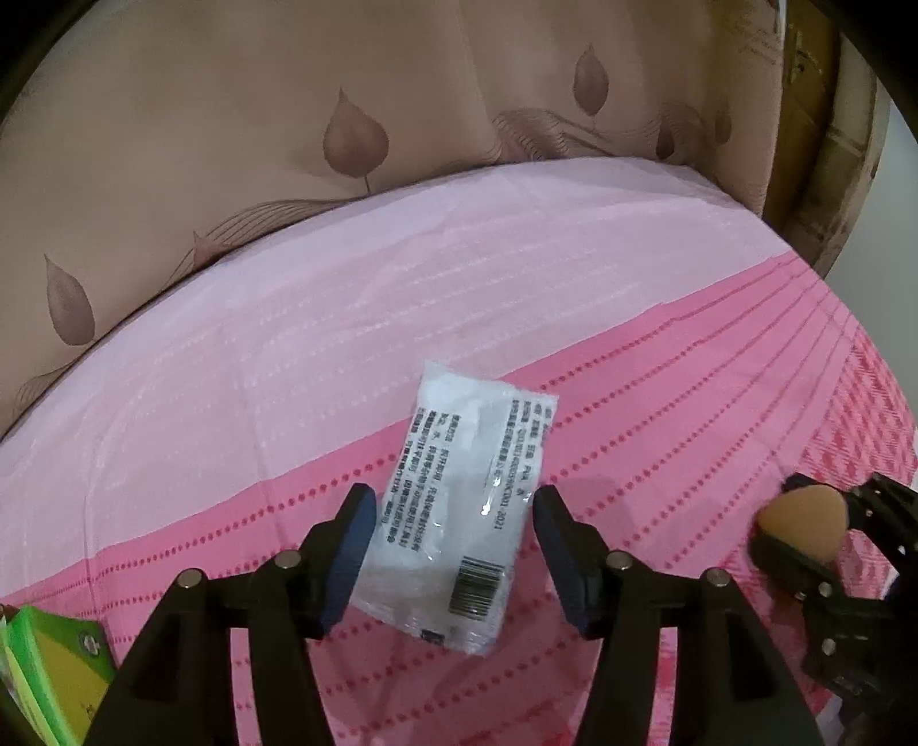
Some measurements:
From this view, does the white plastic packet appear wider than 0.036 m?
[A] No [B] Yes
[B] Yes

Assuming the white plastic packet stays put, should the pink cloth at pixel x=689, y=407 be carried down or up in the picture to reach it?
[A] up [B] down
[B] down

Along the horizontal axis of the image, is the pink cloth at pixel x=689, y=407 left or right of the white plastic packet?
[A] right [B] left
[A] right

